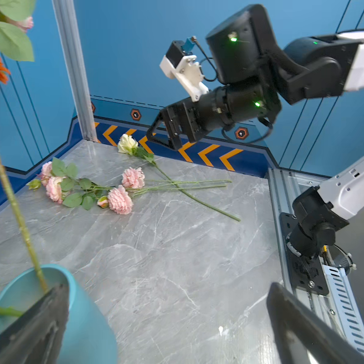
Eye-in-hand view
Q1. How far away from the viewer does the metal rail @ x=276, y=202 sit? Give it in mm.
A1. 633 mm or so.

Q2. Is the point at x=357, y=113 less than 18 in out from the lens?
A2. Nope

